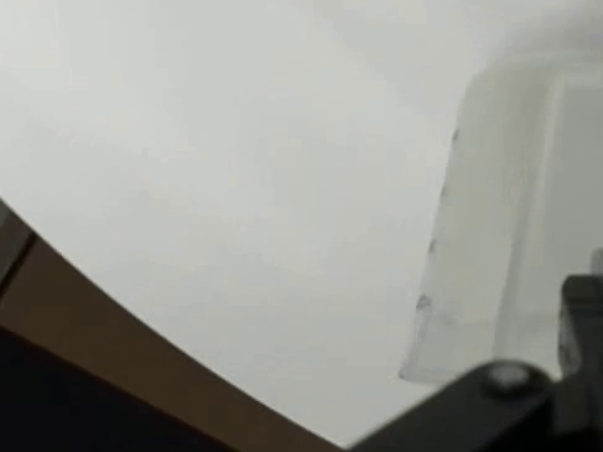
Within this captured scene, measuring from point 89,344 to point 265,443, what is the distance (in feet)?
0.664

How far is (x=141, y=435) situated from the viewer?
89.8cm

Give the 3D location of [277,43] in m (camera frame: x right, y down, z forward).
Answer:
(-0.006, -0.055, 0.278)

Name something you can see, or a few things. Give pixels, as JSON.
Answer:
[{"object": "jar", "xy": [571, 199]}]

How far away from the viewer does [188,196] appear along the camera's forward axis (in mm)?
357

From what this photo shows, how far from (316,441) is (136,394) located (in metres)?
0.201

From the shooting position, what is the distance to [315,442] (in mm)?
990

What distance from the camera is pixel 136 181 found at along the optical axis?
358 millimetres

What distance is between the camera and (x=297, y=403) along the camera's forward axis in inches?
18.94

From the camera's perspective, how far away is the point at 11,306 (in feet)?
2.909

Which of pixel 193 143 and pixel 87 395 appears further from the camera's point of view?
pixel 87 395

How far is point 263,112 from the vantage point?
12.02 inches

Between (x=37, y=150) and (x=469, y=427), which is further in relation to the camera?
(x=37, y=150)

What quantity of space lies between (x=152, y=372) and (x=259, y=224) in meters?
0.599

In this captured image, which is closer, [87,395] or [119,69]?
[119,69]

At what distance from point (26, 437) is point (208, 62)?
633 millimetres

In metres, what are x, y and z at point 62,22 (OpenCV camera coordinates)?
(-0.072, -0.063, 0.298)

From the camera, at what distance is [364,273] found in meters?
0.370
